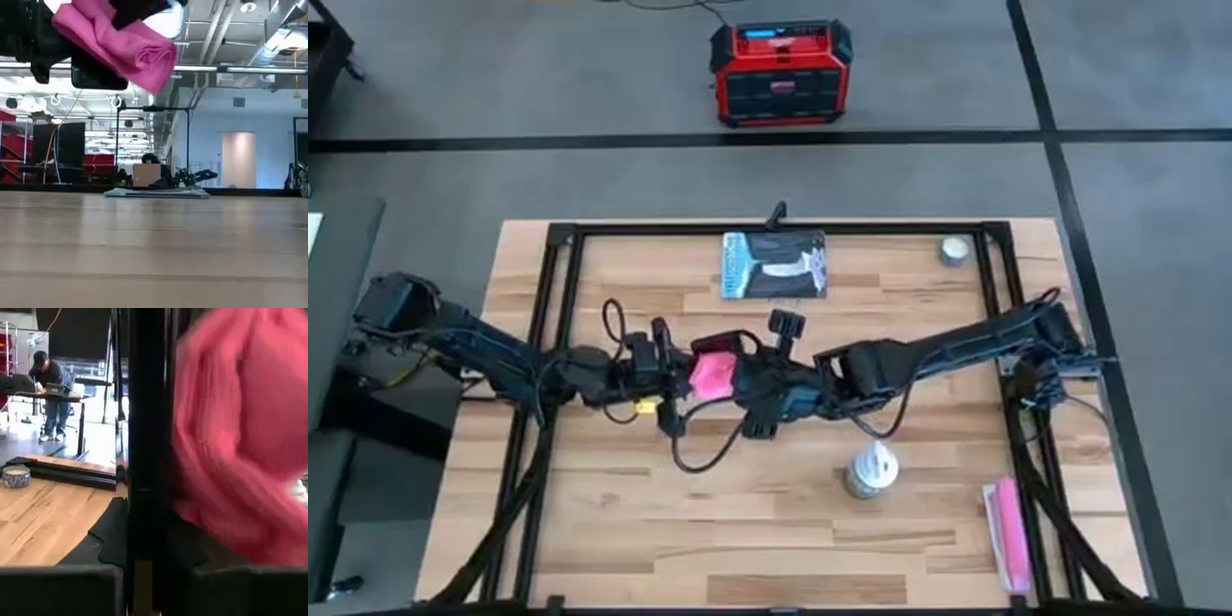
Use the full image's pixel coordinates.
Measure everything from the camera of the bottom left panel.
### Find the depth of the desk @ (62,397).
345.6 cm

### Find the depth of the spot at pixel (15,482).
59.3 cm

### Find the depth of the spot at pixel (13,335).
396.7 cm

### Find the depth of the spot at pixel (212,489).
9.4 cm

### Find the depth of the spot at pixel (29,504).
54.0 cm

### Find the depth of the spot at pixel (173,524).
8.0 cm

